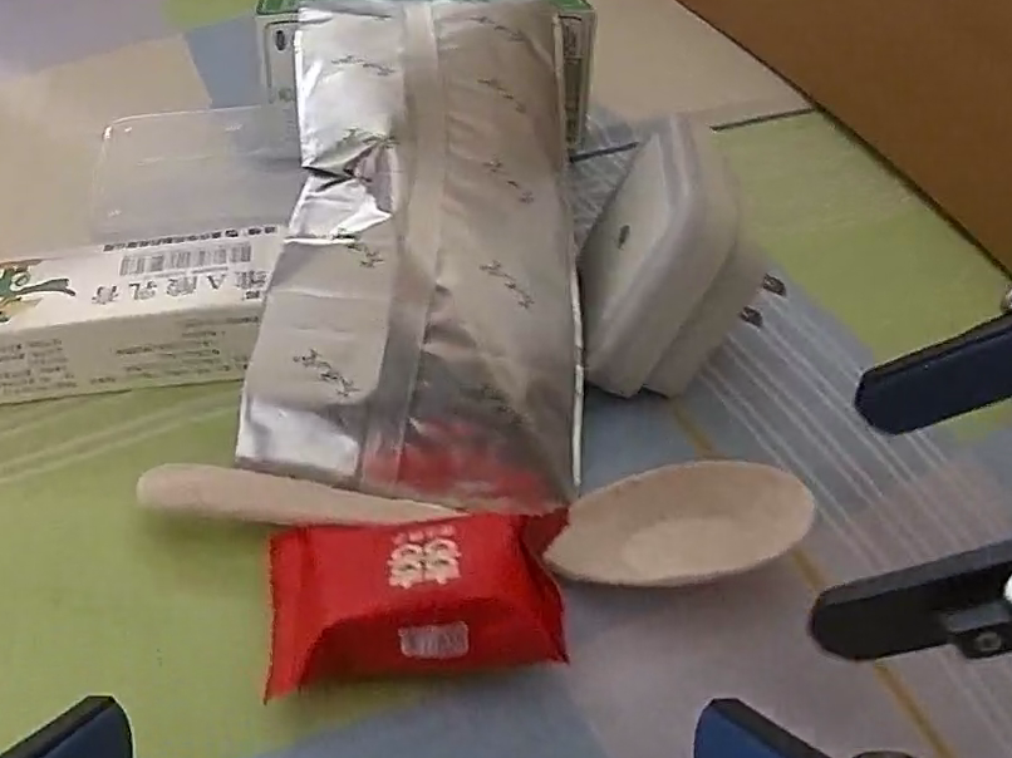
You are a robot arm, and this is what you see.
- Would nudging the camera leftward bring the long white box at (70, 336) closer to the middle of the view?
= yes
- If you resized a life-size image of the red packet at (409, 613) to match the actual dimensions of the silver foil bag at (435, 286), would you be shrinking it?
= no
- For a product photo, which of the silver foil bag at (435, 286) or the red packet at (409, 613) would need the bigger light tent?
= the silver foil bag
